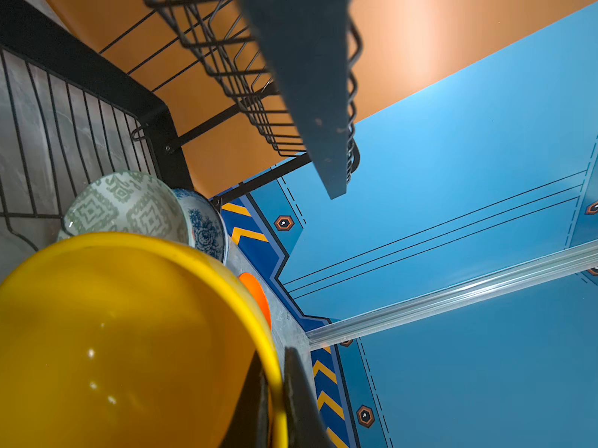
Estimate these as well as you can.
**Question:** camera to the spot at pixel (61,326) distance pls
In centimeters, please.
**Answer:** around 9.6 centimeters

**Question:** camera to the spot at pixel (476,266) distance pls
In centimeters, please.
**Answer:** around 75.4 centimeters

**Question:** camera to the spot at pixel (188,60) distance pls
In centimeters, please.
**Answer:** around 36.8 centimeters

